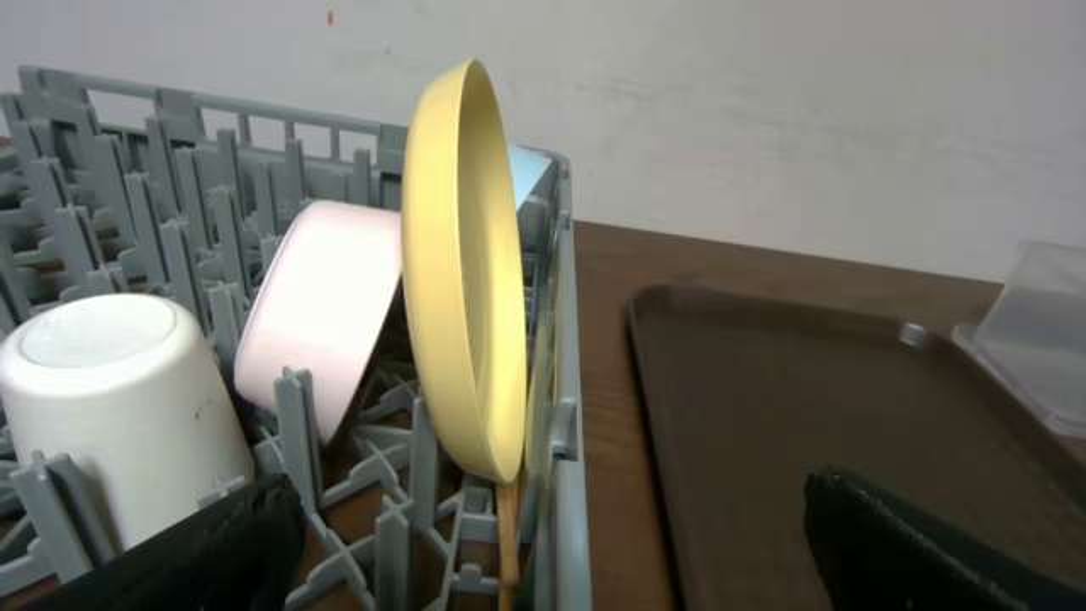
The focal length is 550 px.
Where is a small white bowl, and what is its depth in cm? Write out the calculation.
Position in the image: (326, 296)
Edge pixels: (261, 287), (377, 335)
Apparent span = √((377 − 261)² + (335 − 287)²) = 126 px
Physical span ≈ 5.4 cm
Depth = focal length × physical span / apparent span = 550 × 5.4 / 126 = 23.6 cm
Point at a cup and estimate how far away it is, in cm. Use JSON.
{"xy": [114, 396], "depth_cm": 18.2}
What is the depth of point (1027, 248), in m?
0.446
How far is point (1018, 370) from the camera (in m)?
0.475
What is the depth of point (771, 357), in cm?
44.6
